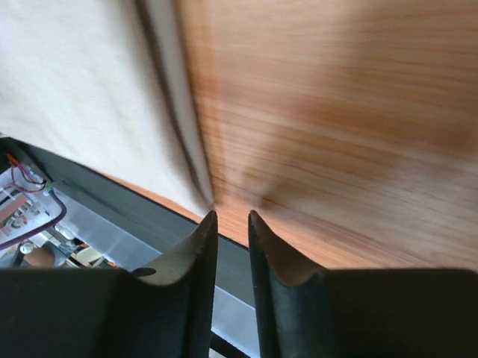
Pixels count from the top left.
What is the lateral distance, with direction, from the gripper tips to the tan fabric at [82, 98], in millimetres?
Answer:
Left 77 millimeters.
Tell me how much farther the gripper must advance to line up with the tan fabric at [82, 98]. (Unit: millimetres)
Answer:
44 millimeters.
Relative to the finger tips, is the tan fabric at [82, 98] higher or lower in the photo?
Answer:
Higher.
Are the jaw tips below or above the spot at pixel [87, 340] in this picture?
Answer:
Above.
